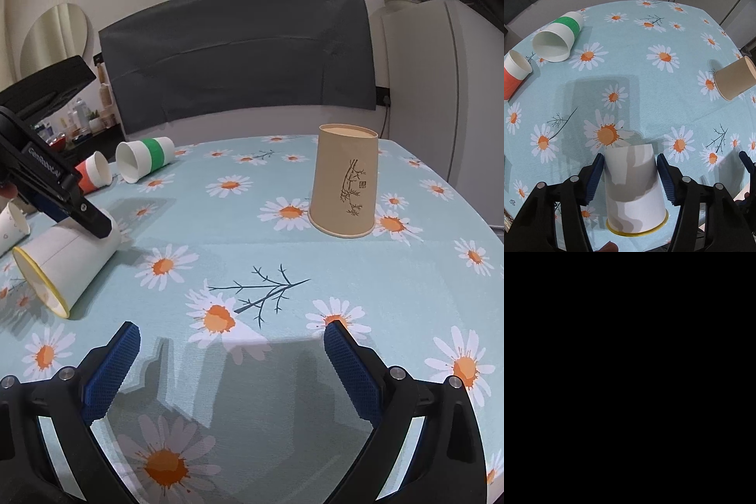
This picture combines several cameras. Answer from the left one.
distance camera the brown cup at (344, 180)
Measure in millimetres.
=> 172 mm.
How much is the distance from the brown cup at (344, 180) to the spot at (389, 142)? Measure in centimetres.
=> 39.9 cm.
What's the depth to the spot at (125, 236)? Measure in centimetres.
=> 23.3 cm.
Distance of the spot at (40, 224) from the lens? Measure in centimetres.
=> 31.2 cm.
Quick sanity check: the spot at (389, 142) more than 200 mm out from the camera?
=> Yes.
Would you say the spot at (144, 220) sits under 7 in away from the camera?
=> No.
